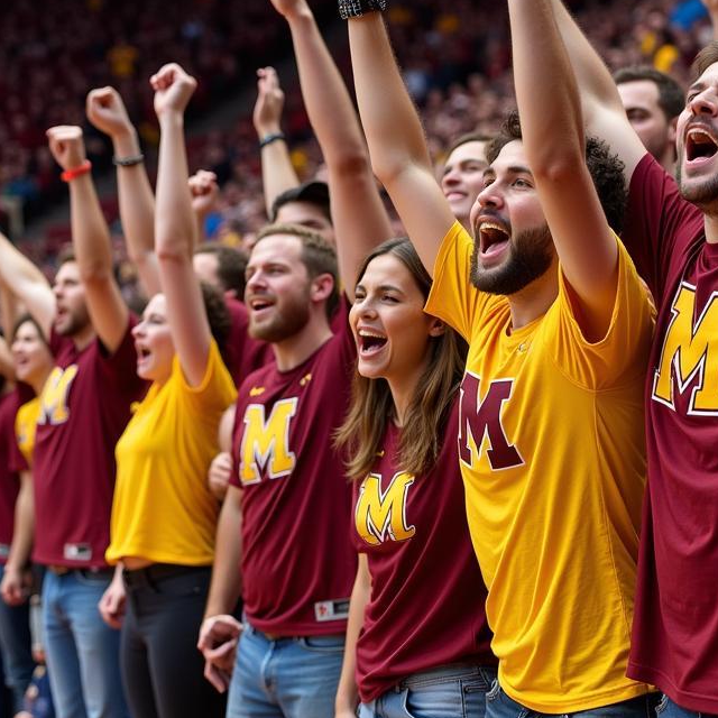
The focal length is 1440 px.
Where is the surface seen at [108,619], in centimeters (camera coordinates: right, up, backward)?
(-77, -80, -446)

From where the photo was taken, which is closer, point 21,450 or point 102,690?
point 102,690

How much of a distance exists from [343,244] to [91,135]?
1638cm

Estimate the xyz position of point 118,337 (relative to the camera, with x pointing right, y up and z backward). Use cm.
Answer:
(-79, 7, -475)

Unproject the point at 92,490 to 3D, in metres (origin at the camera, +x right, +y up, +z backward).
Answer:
(-0.88, -0.44, -4.81)

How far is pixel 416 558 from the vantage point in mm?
3020

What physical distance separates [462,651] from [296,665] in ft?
2.36

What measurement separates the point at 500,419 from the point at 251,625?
4.30 feet

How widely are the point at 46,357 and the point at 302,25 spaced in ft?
8.09

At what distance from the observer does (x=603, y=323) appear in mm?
2473

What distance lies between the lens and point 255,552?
3.69 m

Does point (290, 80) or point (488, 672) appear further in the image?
point (290, 80)

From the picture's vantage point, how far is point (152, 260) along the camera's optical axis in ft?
15.7

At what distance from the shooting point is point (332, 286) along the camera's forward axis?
12.8 ft

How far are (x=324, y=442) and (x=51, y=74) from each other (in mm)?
18505

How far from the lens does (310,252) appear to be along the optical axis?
3848 mm

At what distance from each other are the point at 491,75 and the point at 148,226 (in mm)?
10593

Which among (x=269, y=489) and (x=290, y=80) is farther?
(x=290, y=80)

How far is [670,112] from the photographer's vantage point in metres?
3.73

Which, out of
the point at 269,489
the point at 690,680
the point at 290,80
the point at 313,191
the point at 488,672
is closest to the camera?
the point at 690,680

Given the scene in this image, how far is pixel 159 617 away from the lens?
4.20 meters

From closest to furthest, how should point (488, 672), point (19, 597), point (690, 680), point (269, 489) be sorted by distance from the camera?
1. point (690, 680)
2. point (488, 672)
3. point (269, 489)
4. point (19, 597)

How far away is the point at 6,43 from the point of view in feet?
73.2
